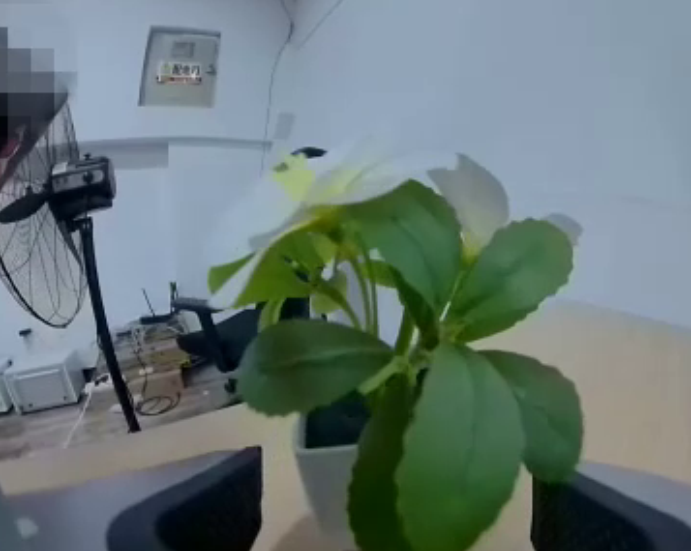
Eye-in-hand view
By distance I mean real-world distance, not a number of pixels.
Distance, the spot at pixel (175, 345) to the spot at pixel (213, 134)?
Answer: ~126.2 centimeters.
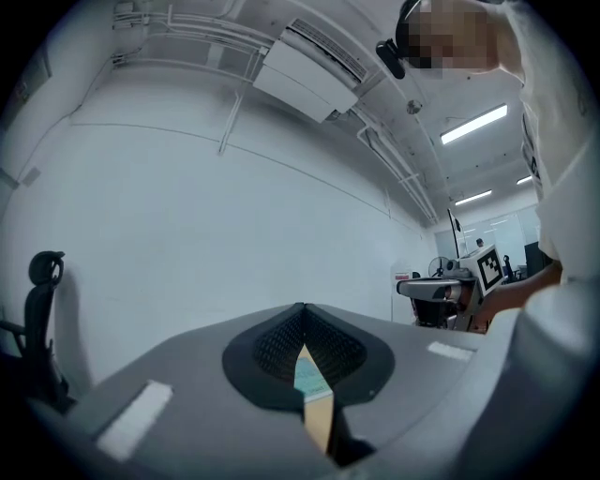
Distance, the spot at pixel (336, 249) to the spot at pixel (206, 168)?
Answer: ~118.7 centimeters.
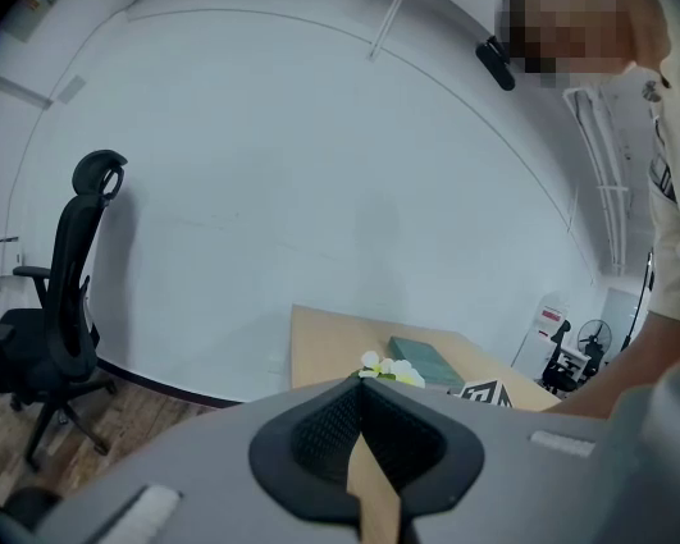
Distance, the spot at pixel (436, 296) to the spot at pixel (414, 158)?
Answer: ~72.7 centimeters.
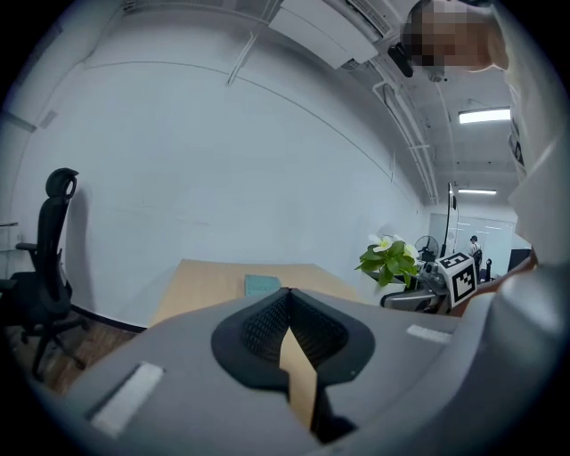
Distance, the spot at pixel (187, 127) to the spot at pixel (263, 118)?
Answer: ~52.0 centimeters.
